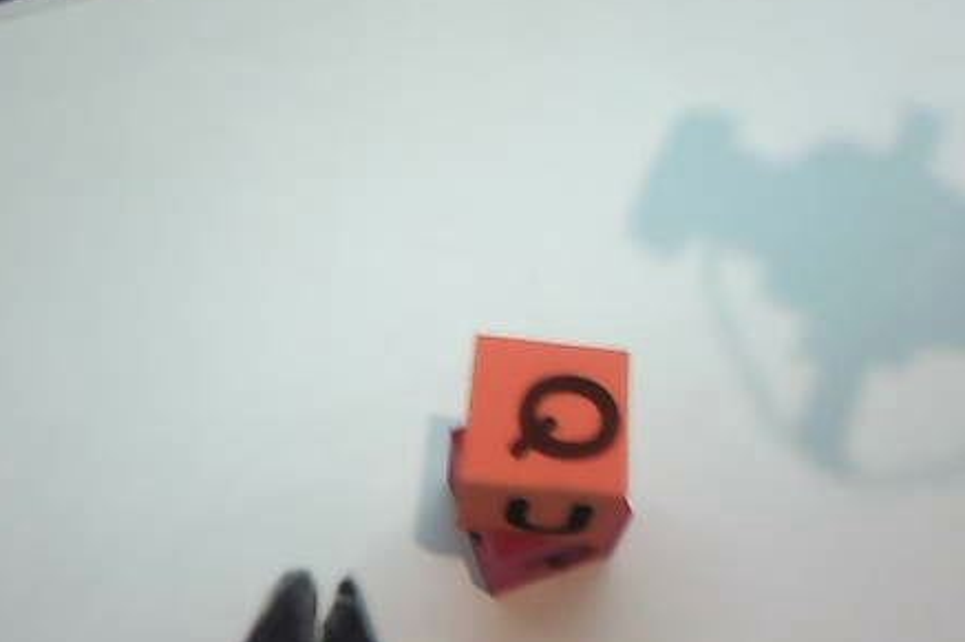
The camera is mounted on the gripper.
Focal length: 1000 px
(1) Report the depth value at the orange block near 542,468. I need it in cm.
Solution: 31.4
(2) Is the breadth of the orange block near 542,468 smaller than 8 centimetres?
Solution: yes
